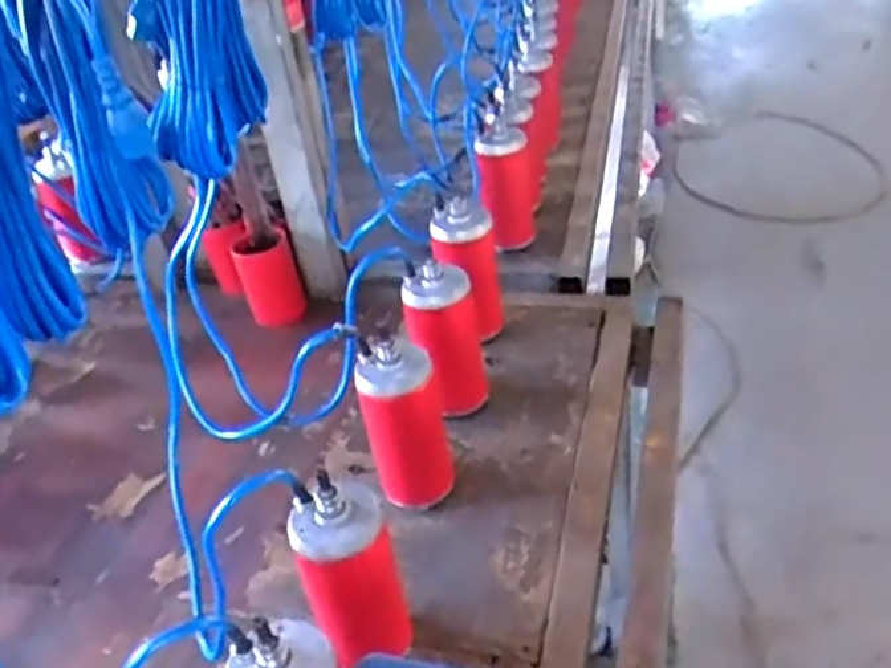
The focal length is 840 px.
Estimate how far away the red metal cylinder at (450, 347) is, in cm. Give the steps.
Edges: (429, 258), (461, 416)
Physical size ≈ 18.2 cm
Size in the image = √((461 − 429)² + (416 − 258)²) = 161 px
Distance from the camera = focal length × physical size ÷ size in the image = 840 × 18.2 ÷ 161 = 95.0 cm
